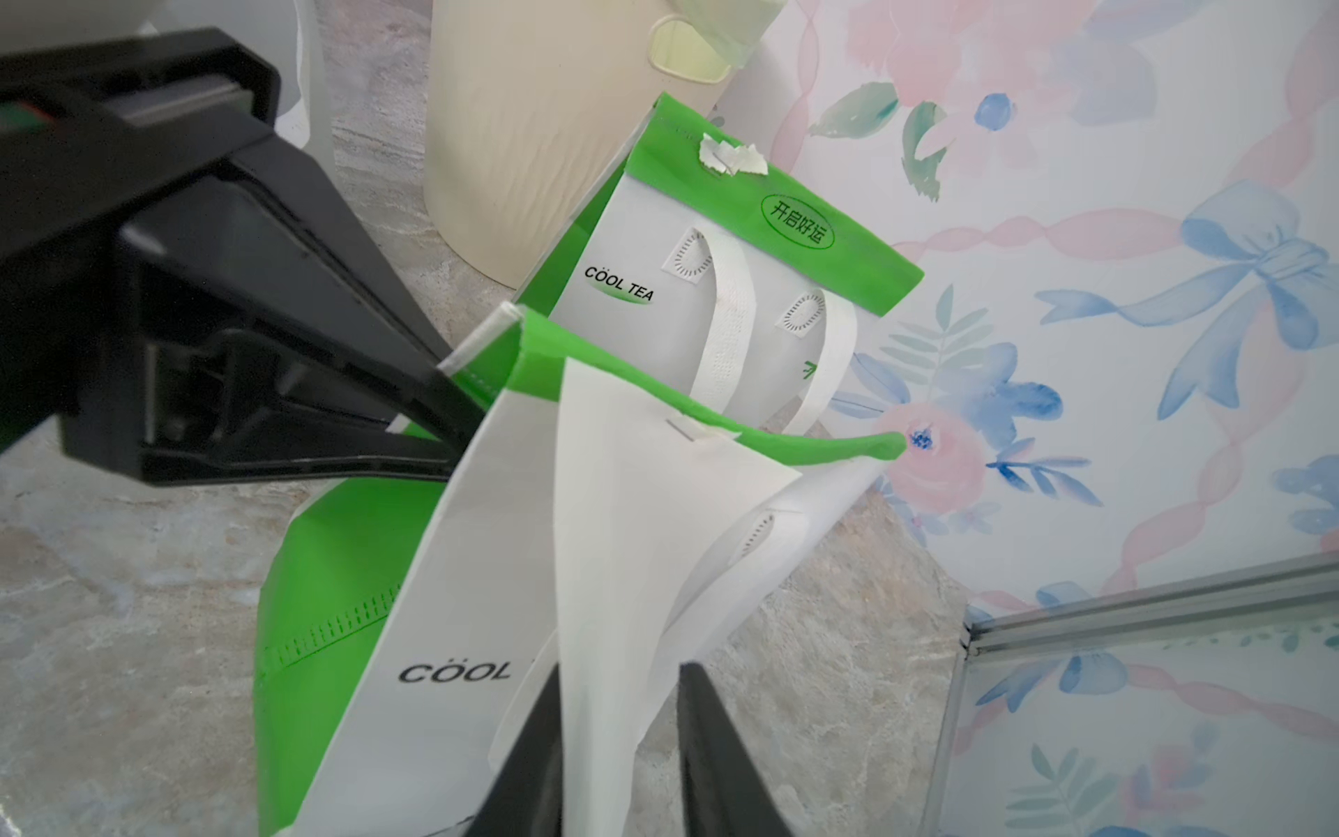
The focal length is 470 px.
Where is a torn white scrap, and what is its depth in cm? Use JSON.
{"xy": [732, 157], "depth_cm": 21.4}
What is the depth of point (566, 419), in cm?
8.5
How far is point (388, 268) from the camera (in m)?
0.106
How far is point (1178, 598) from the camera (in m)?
0.478
